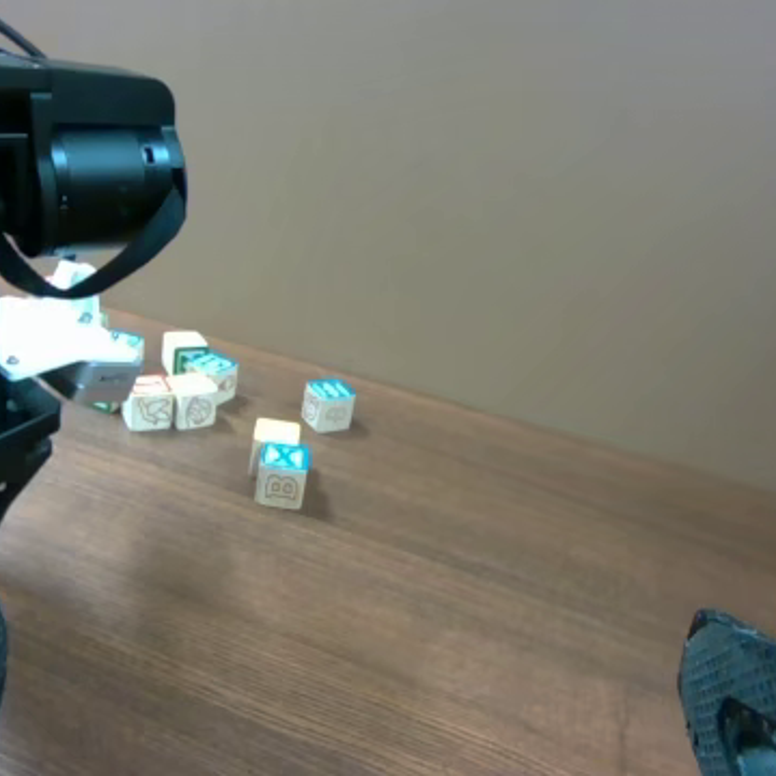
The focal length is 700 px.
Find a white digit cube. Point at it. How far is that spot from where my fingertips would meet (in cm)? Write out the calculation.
Where the fingertips would meet: at (343, 642), depth: about 9.5 cm
White digit cube: at (330, 397), depth: about 54.2 cm
Forward = object depth - fingertip depth = 54.2 - 9.5 = 44.7 cm
Right of the fingertips: about -1.1 cm
Down from the fingertips: about -2.6 cm
Distance = sqrt(forward^2 + right^2 + down^2) = sqrt(44.7^2 + (-1.1)^2 + (-2.6)^2) = 44.8 cm
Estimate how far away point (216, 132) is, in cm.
61.7
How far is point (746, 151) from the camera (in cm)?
51.3
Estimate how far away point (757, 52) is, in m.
0.490
